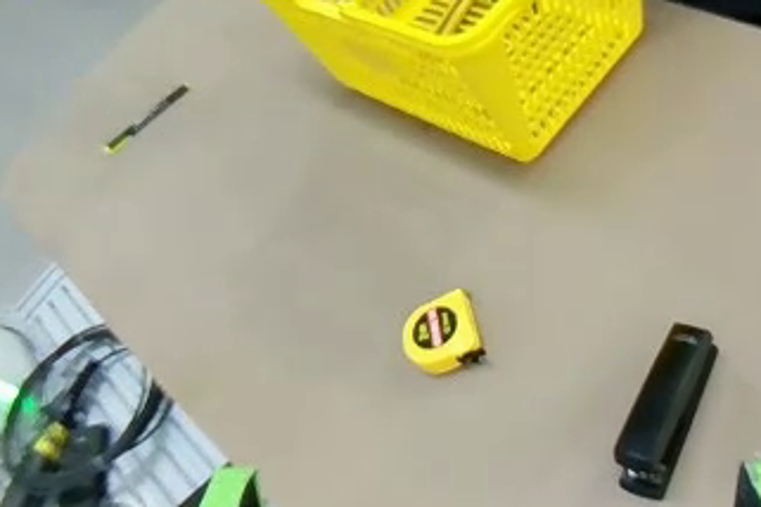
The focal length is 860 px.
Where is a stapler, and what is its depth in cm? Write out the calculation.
Position in the image: (667, 406)
Edges: (631, 493), (694, 327)
Size in the image = √((694 - 631)² + (493 - 327)²) = 178 px
Real size ≈ 12.1 cm
Depth = focal length · real size / size in the image = 860 · 12.1 / 178 = 58.5 cm
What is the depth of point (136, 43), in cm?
114.9
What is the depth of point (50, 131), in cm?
109.7
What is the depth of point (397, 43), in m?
0.679
